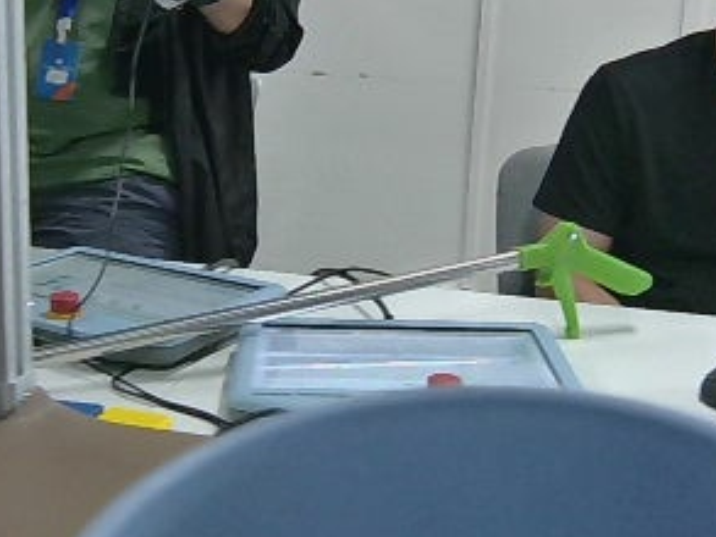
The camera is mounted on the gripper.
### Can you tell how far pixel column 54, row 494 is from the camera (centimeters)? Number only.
58.2

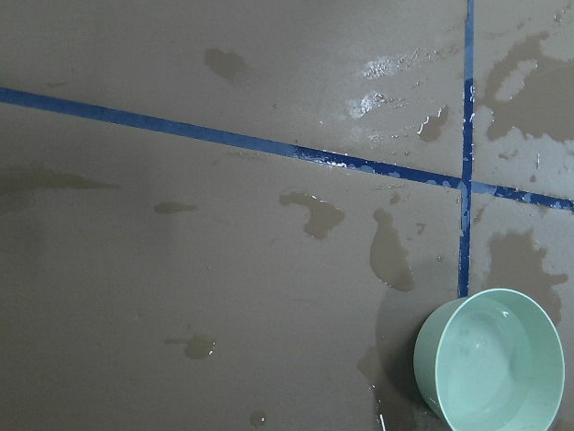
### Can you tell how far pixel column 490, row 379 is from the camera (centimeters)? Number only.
35.2

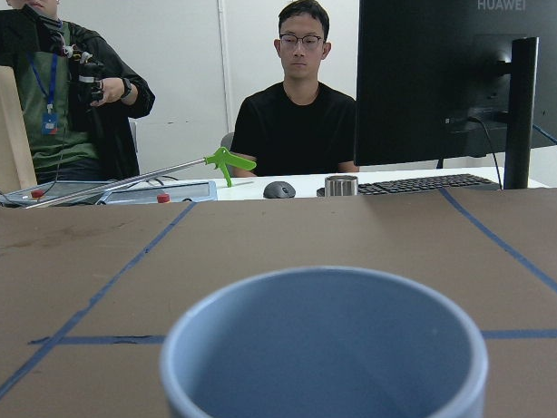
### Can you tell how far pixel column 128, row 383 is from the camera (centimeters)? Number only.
26.6

